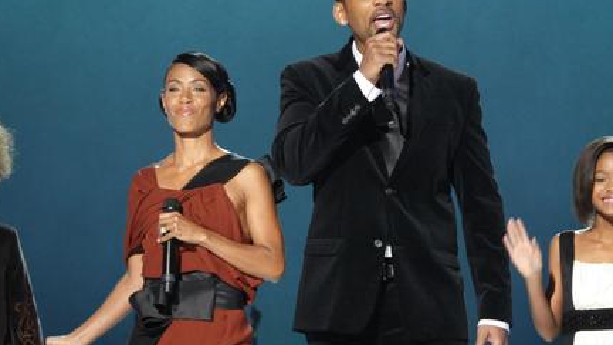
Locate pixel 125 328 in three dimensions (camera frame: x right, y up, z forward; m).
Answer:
(-1.05, -0.90, 15.30)

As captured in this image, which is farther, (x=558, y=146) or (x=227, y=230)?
(x=558, y=146)

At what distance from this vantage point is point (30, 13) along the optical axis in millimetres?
15322

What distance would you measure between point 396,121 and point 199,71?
45.8 inches

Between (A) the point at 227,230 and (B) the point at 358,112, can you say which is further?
(A) the point at 227,230

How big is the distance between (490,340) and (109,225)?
9.78 meters

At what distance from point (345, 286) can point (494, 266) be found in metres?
0.39

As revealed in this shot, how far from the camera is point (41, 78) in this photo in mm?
15334

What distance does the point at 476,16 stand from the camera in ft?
50.3

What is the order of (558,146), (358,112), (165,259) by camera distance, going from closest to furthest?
1. (358,112)
2. (165,259)
3. (558,146)

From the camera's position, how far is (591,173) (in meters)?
8.83

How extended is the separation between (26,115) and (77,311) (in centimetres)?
117

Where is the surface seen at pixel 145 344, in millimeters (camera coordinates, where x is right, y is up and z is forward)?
(-392, -418, 6424)

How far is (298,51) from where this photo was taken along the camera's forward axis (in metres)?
15.4

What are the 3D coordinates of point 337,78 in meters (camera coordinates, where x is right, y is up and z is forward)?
(0.07, 0.20, 5.74)

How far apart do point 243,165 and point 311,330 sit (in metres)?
1.29

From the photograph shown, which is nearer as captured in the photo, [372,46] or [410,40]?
[372,46]

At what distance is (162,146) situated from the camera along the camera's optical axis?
15.4 metres

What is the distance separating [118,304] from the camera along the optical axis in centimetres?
672

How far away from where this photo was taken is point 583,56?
15.2 metres

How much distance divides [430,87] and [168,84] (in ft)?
3.96

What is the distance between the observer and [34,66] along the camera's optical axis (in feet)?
50.3

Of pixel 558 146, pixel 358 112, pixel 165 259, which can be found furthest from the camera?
pixel 558 146
